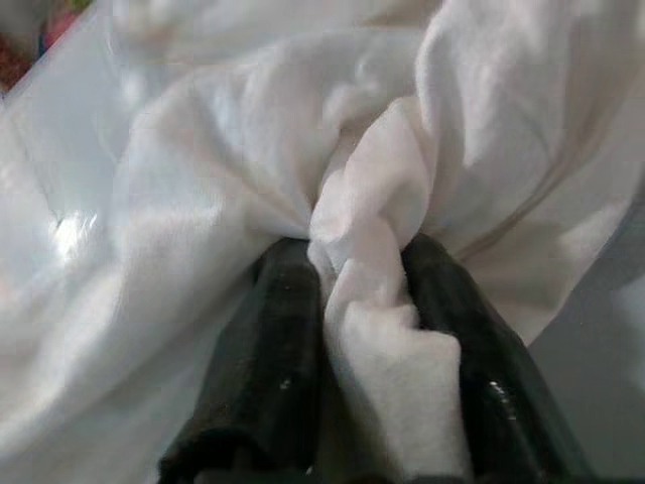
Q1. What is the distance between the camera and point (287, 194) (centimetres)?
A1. ~8.0 cm.

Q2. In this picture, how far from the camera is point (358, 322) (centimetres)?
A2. ~6.1 cm.

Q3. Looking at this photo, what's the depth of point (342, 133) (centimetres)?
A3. ~8.9 cm.

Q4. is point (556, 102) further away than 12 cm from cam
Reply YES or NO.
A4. NO.

